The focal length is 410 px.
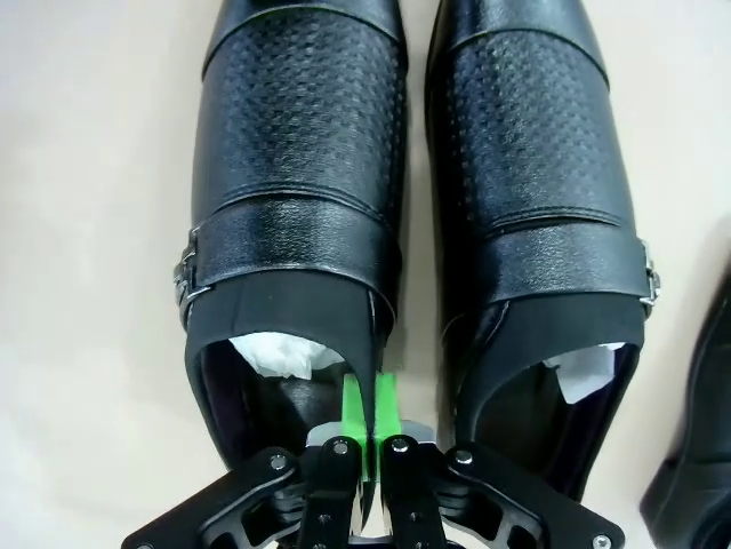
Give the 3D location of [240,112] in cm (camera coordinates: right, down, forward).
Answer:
(-4.1, -5.6, 12.4)

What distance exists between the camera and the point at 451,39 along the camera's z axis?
137mm

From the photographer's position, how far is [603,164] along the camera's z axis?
0.121 m

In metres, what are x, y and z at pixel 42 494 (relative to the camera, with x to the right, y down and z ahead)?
(-0.297, 0.195, 0.260)

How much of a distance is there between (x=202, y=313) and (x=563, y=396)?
140 millimetres

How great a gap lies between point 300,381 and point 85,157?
0.529ft

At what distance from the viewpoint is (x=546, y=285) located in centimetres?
11.1

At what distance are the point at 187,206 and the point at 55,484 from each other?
28.5 cm

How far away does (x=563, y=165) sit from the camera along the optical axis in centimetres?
12.0

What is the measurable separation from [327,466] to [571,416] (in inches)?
4.33

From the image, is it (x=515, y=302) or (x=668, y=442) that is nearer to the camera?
(x=515, y=302)

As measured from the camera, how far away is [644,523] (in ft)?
0.880

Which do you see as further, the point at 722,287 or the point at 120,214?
the point at 722,287

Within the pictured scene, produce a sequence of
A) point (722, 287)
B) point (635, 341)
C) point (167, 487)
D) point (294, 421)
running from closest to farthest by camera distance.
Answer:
1. point (635, 341)
2. point (294, 421)
3. point (722, 287)
4. point (167, 487)

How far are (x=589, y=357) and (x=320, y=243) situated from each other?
11.0cm

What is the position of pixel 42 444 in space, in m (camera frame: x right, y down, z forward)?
(-0.256, 0.128, 0.238)

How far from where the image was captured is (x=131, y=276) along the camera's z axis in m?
0.197

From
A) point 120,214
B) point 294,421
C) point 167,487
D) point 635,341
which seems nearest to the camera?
point 635,341

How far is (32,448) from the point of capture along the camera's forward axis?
24.1 cm

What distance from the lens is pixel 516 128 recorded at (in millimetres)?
125

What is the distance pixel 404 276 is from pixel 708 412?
24.2cm

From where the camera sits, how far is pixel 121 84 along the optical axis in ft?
0.538

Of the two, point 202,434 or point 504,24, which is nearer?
point 504,24
